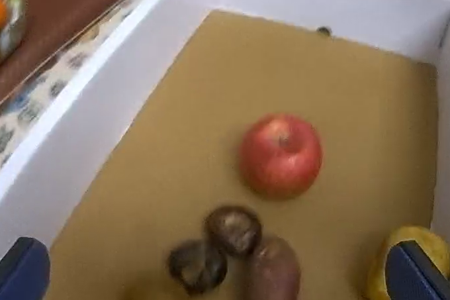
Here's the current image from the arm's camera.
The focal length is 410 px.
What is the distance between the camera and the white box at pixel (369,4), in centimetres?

It's roughly 42.7 centimetres from the lens.

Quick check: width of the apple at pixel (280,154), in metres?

0.064 metres or so.

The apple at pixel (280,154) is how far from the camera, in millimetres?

It's roughly 305 millimetres from the lens.

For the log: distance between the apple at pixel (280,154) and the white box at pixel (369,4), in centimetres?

That's roughly 23.6 centimetres.

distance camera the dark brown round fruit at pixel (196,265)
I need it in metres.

About 0.279 metres from the camera.

